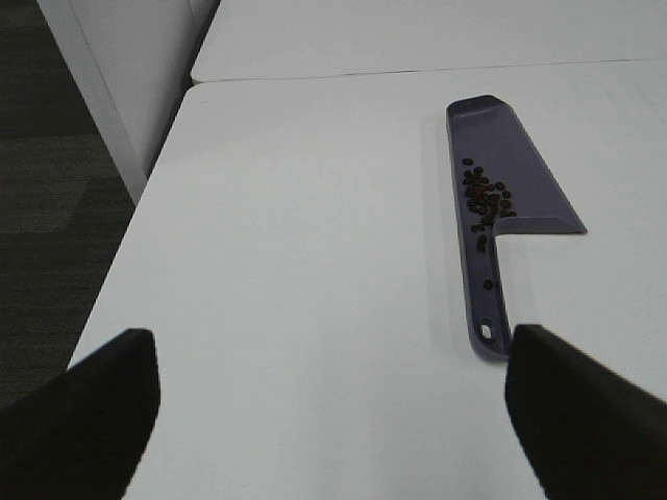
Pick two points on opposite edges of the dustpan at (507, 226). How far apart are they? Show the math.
Physical size ≈ 11.9 cm
Edge pixels: (459, 232), (580, 219)
Size in the image = √((580 − 459)² + (232 − 219)²) = 122 px
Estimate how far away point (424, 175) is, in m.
0.565
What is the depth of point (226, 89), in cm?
72.1
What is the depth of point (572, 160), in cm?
56.7
